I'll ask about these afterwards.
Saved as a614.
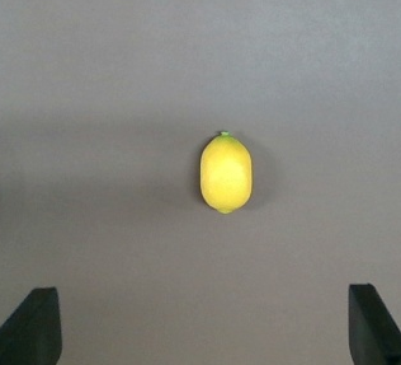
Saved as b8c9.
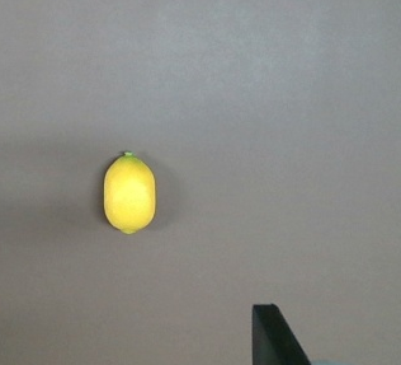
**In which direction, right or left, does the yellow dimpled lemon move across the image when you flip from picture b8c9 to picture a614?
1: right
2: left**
1

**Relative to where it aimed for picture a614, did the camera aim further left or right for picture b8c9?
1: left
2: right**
2

